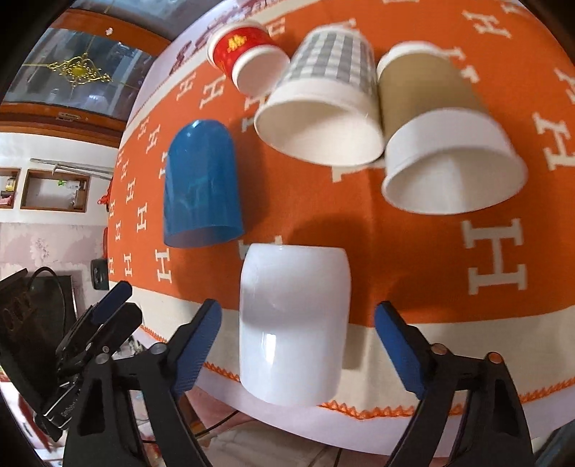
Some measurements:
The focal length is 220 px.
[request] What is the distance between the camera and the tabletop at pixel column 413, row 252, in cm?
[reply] 12.4
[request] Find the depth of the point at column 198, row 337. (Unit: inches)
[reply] 3.4
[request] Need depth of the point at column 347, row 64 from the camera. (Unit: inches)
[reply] 3.3
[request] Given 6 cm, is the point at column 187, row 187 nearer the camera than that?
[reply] No.
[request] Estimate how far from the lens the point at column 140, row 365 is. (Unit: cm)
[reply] 6.0
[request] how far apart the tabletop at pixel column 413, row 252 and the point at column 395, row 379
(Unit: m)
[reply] 0.091
